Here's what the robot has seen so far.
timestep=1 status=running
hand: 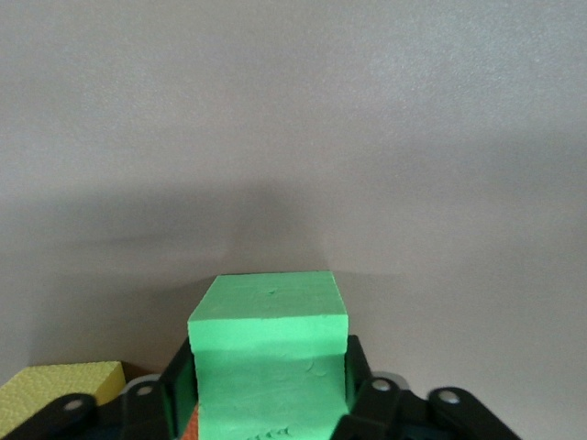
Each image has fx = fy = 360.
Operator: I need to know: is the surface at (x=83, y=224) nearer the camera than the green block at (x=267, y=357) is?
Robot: no
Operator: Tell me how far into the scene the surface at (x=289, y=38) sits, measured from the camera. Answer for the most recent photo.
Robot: 16.3 centimetres
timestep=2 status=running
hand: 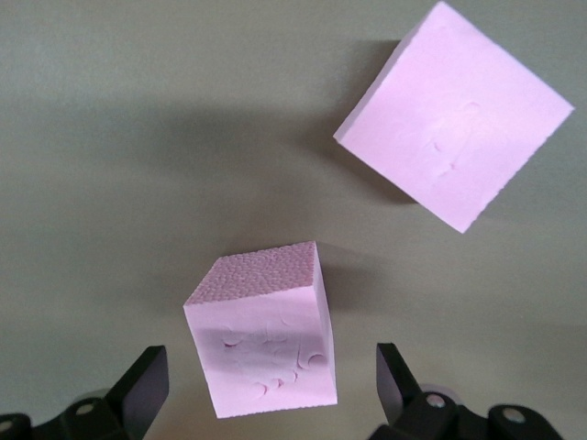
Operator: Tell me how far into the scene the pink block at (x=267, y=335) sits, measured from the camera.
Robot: 15.9 centimetres
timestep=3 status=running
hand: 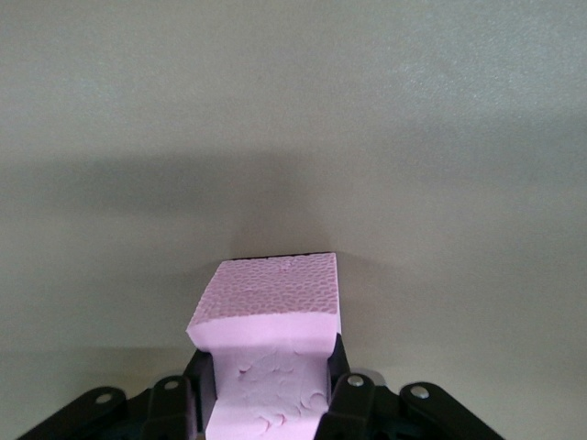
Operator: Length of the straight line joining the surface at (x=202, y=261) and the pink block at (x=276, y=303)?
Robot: 7.6 centimetres
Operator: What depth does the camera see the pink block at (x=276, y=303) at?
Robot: 13.4 centimetres
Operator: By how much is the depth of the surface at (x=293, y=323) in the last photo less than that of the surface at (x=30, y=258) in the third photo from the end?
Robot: 6.7 centimetres
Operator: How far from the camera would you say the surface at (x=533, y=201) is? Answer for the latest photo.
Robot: 17.3 centimetres
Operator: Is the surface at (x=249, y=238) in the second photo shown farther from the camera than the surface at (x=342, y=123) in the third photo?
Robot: yes
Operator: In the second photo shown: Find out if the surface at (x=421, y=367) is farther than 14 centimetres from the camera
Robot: yes
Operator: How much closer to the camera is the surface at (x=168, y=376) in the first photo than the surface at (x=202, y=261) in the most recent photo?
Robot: 7.3 centimetres
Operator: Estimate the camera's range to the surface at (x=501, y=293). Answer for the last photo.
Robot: 18.7 centimetres
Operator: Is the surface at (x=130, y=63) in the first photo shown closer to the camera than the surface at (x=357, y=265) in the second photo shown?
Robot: yes
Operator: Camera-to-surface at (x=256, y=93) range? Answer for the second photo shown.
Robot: 18.8 centimetres
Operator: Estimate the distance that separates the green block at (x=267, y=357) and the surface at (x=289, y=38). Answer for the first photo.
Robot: 13.9 centimetres
